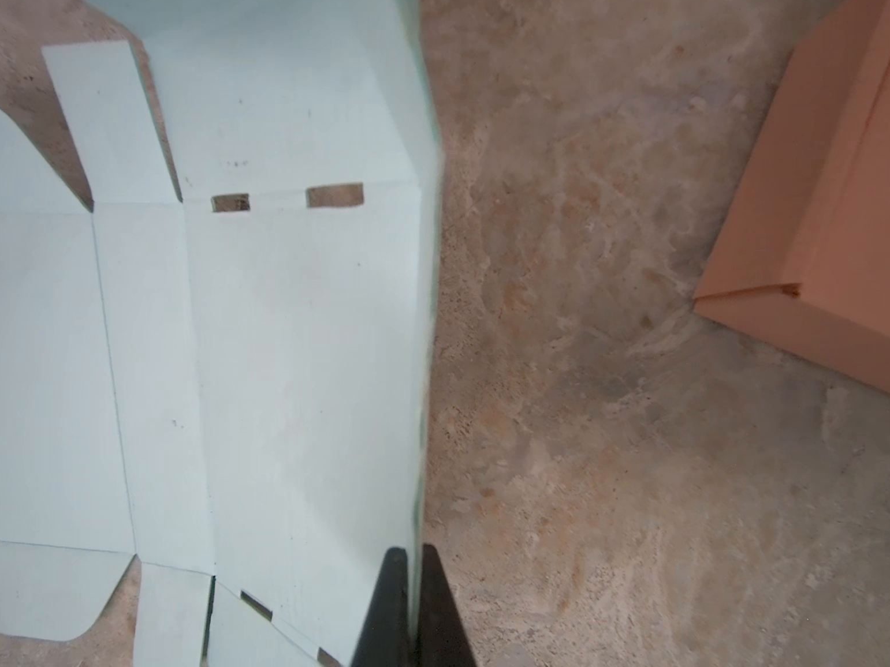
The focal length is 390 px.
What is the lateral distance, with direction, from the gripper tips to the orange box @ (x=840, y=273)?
right by 132 mm
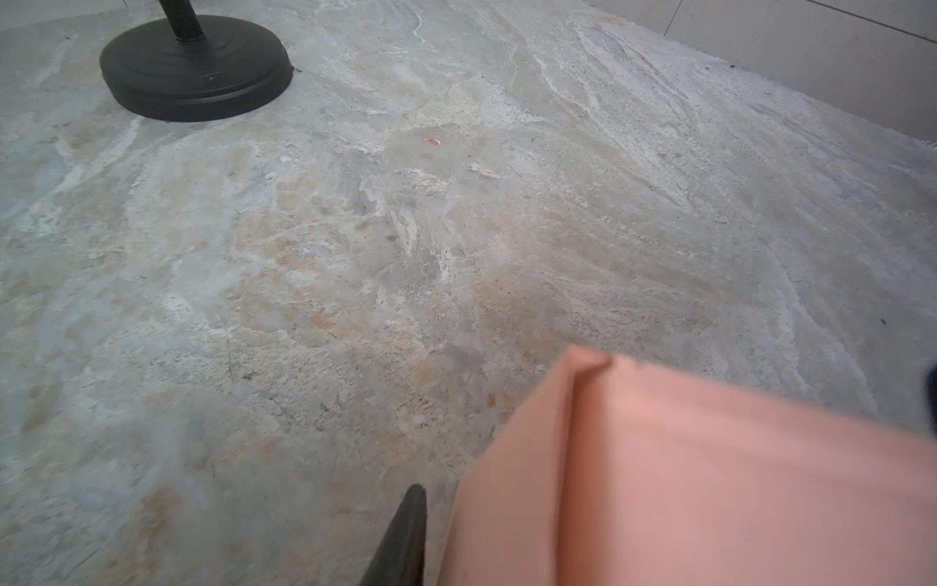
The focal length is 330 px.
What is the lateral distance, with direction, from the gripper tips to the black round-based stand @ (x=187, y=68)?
left by 169 mm
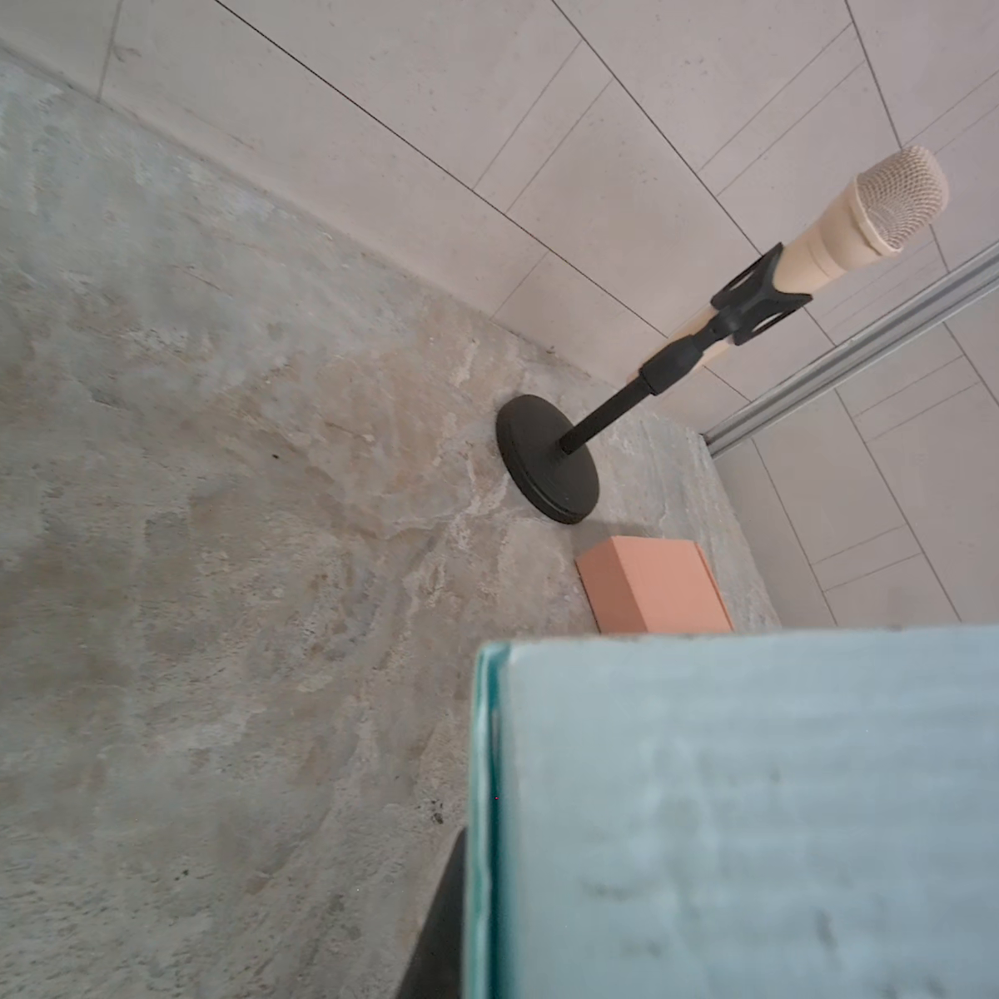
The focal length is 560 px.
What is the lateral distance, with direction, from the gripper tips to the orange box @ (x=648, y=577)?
right by 121 mm
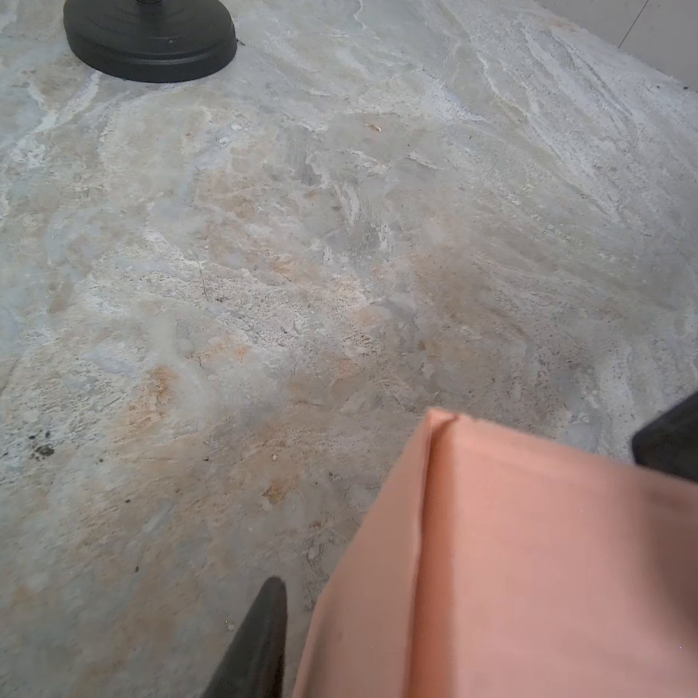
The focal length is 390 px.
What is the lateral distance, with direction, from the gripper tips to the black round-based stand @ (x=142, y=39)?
left by 117 mm
